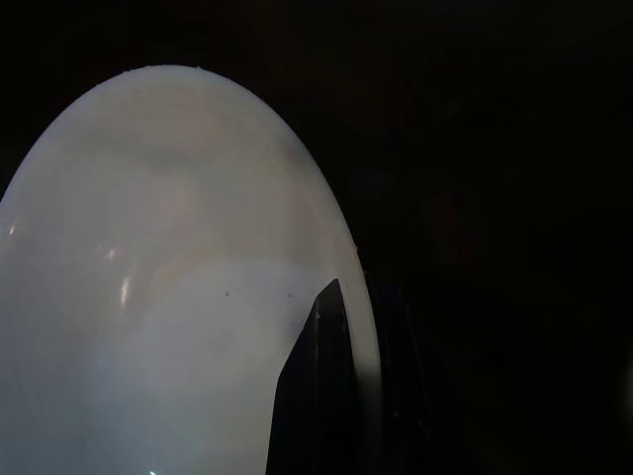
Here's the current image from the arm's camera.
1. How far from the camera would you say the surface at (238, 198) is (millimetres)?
127 millimetres
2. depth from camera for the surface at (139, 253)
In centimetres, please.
14.7 centimetres
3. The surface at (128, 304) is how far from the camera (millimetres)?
152 millimetres
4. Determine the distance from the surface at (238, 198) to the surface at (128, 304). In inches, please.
2.6 inches
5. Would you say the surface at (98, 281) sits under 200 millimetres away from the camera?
Yes
